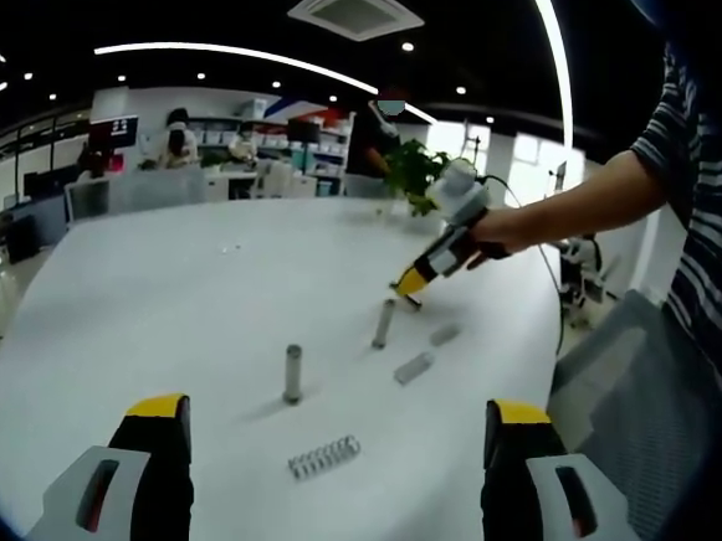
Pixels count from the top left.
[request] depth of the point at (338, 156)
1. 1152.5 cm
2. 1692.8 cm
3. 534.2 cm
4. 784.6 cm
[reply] 3
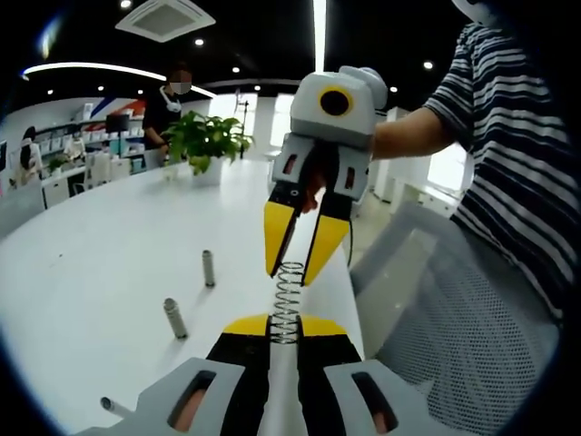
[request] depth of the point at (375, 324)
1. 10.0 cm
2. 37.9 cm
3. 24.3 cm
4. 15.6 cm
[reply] 3
